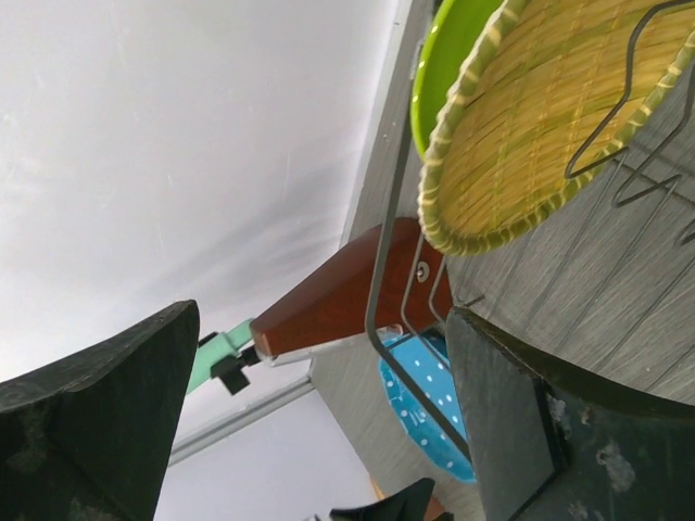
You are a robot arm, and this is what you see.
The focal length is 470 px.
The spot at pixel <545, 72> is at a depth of 20.1 cm.
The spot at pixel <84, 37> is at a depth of 30.3 cm.
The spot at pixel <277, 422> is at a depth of 100.4 cm.
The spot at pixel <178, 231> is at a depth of 49.0 cm.
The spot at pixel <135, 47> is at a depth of 32.7 cm.
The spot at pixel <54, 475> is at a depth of 7.0 cm.
